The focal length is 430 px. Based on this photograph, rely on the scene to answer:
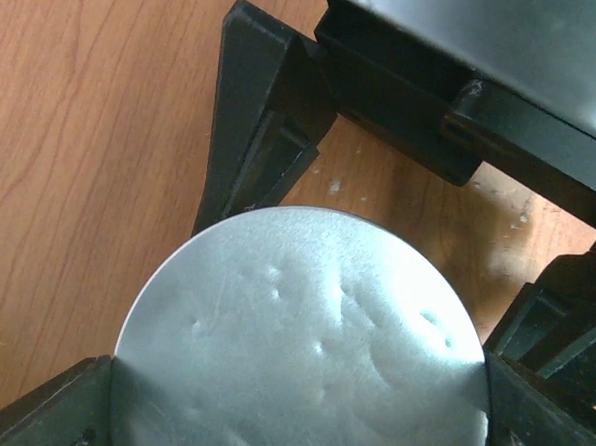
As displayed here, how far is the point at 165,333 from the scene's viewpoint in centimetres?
9.4

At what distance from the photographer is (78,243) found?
6.47 inches

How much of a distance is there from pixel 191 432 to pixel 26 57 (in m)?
0.175

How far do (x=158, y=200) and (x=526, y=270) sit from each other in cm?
14.3

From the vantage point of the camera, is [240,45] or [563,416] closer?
[563,416]

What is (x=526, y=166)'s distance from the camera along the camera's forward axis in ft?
0.291

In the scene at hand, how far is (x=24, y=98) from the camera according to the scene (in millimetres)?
177

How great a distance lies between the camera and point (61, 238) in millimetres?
165

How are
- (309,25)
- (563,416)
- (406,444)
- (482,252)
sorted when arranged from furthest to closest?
(309,25) > (482,252) > (406,444) > (563,416)

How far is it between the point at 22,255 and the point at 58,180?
0.033 m

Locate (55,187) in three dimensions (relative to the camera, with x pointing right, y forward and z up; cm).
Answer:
(-9.7, 16.9, 1.4)

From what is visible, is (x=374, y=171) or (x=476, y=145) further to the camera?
(x=374, y=171)

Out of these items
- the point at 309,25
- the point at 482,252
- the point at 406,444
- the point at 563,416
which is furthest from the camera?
the point at 309,25

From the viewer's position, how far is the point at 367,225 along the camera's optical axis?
0.320 feet

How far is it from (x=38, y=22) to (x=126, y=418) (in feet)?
0.583

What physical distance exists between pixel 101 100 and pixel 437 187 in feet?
0.463

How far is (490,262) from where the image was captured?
0.160m

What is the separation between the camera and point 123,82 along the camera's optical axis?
178 mm

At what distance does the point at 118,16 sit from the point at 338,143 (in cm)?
11.1

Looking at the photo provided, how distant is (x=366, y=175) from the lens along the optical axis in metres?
0.168

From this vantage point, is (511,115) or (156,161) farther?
(156,161)

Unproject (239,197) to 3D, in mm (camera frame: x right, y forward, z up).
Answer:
(-16, 114, 7)

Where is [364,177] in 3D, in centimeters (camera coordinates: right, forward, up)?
(2.6, 16.8, 1.8)
